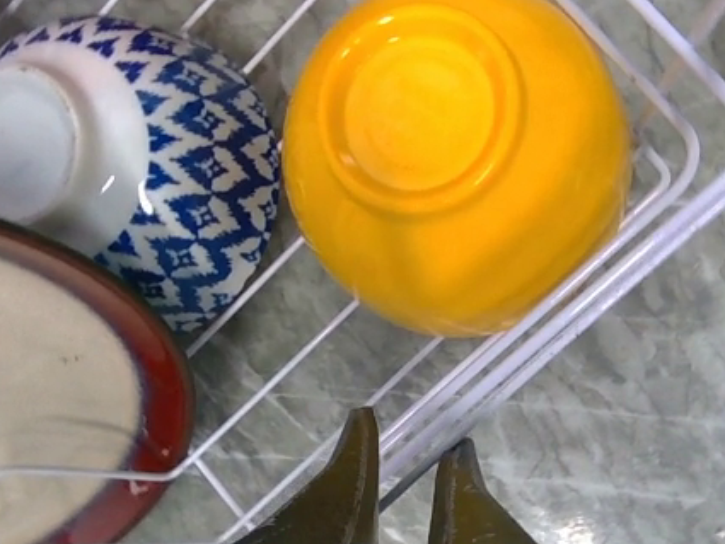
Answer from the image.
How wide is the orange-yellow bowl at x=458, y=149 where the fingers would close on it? about 9.6cm
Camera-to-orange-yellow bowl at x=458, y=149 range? about 16.4cm
